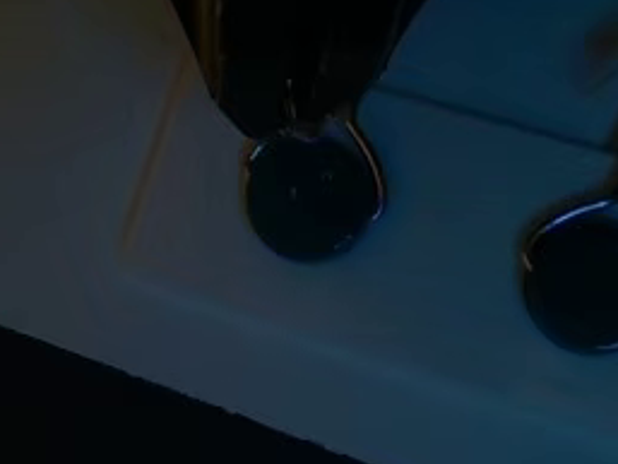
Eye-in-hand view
Say the depth of the spot at 402,460. Measure in millimeters. Number only.

139

How far from the camera would you say the spot at 474,354 is (millimeters)? Number only.

140

i need the depth for the spot at 241,417
Measure in millimeters. Number only.

142

Camera-to-spot at 198,359 range (millimeters)? Number only.

143

Tell me how far it is between the spot at 198,359 and the spot at 126,361. Measure in millimeters. Number only.

11

Is the spot at 126,361 less than 70 mm out from the lens?

No.

What distance separates the spot at 422,258 from the camera (millimeters)? Number only.

142

